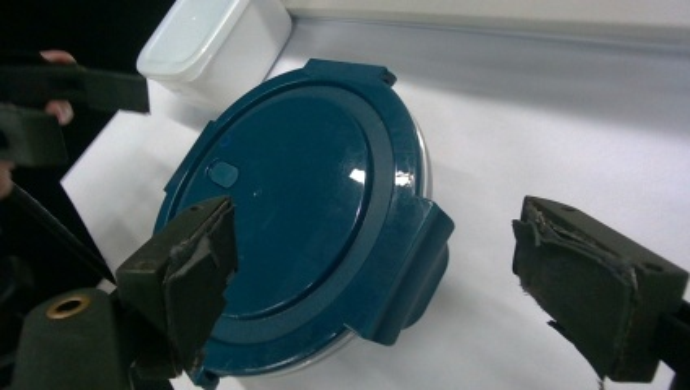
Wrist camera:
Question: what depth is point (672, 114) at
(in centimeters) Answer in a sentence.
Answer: Point (672, 114) appears at a camera distance of 15.4 centimeters.

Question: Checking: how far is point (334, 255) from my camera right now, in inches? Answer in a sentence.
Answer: Point (334, 255) lies at roughly 4.9 inches from the camera.

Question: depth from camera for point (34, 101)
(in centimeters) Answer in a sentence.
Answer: The z-distance from the camera to point (34, 101) is 20.7 centimeters.

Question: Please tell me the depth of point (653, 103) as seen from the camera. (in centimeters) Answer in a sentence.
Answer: The distance from the camera to point (653, 103) is 15.9 centimeters.

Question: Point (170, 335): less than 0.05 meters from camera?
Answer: No.

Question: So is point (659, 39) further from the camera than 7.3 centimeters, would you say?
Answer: Yes.

